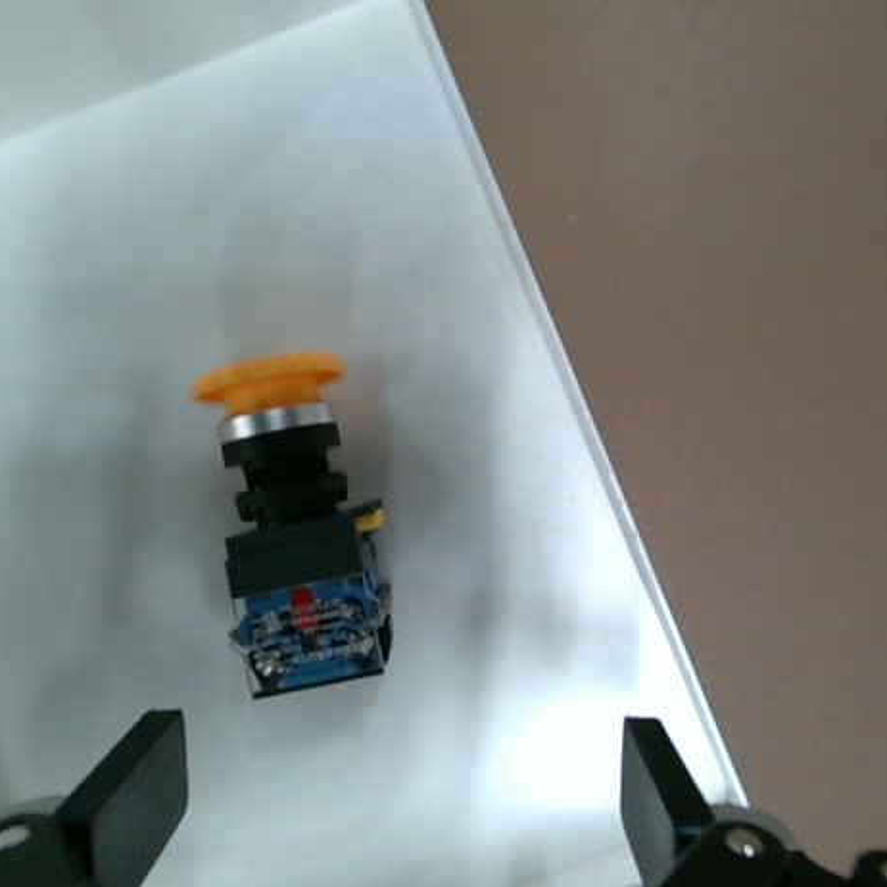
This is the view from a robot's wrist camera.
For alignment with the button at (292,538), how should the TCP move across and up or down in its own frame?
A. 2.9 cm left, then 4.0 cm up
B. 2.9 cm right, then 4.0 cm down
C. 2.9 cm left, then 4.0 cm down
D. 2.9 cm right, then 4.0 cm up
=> A.
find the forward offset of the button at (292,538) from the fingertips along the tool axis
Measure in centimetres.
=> 1.9 cm.
